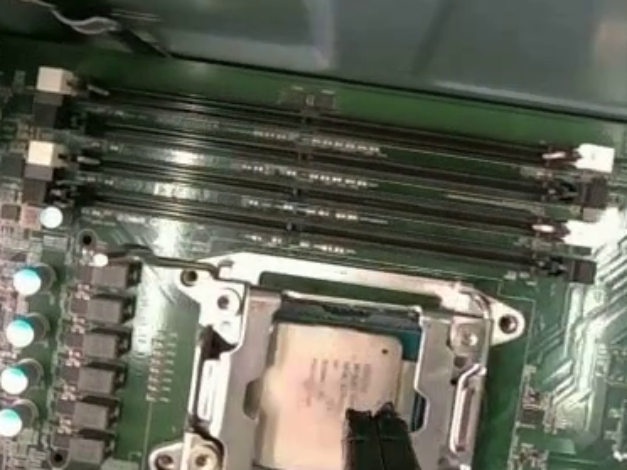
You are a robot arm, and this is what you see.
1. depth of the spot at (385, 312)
19.6 cm
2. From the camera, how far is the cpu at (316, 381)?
19.2 cm
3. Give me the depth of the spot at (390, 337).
19.0 cm
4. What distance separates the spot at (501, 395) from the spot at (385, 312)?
4.3 cm
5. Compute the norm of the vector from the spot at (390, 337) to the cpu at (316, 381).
2.5 cm
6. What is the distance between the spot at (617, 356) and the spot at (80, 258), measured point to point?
16.3 cm
